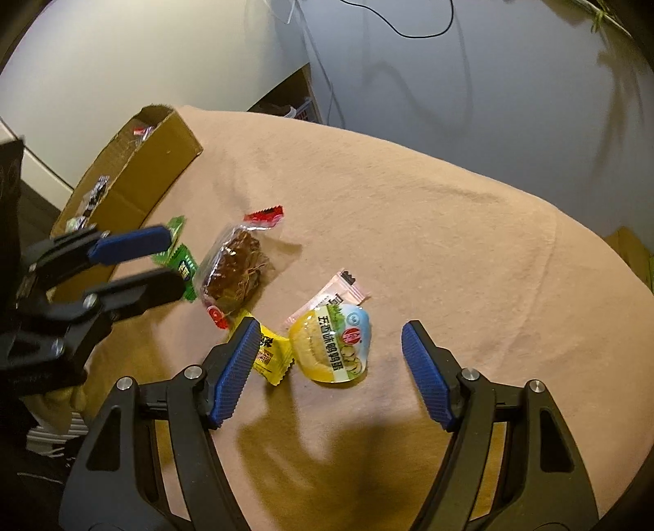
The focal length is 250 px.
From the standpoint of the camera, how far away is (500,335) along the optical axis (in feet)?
0.367

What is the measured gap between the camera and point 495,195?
0.143 m

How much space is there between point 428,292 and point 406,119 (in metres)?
0.600

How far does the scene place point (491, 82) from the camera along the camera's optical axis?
0.334m

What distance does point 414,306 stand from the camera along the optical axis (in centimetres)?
13.1

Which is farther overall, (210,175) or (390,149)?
(210,175)

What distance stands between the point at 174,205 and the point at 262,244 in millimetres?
122

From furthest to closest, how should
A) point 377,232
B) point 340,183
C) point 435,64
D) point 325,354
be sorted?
point 435,64
point 340,183
point 377,232
point 325,354

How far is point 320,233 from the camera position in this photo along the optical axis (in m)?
0.161

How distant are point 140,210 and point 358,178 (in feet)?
0.718

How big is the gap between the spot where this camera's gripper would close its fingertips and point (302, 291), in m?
0.031

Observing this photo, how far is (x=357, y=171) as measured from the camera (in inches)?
6.89

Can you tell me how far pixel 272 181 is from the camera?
0.189 m

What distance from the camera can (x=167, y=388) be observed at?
61mm

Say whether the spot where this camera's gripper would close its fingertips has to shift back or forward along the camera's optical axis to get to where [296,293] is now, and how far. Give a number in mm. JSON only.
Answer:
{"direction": "forward", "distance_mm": 20}

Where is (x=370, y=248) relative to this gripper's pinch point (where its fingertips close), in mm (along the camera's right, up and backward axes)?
(24, 43, -21)

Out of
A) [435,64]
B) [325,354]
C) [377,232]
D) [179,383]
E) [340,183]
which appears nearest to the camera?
[179,383]

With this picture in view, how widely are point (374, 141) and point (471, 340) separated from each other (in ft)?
0.527

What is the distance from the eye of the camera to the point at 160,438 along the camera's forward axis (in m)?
0.124

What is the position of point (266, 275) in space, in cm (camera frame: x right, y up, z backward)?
(-4.0, -1.1, -15.8)

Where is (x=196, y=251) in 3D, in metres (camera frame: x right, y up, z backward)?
(-0.104, 0.006, -0.180)

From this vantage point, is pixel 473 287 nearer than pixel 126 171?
Yes

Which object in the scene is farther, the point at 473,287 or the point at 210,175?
the point at 210,175

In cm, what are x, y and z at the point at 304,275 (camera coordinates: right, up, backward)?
(-1.4, -1.0, -15.3)

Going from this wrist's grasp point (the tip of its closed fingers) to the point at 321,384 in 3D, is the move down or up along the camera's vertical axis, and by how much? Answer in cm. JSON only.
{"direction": "down", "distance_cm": 3.2}

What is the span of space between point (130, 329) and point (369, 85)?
2.247 ft

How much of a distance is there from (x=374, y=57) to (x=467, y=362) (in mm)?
621
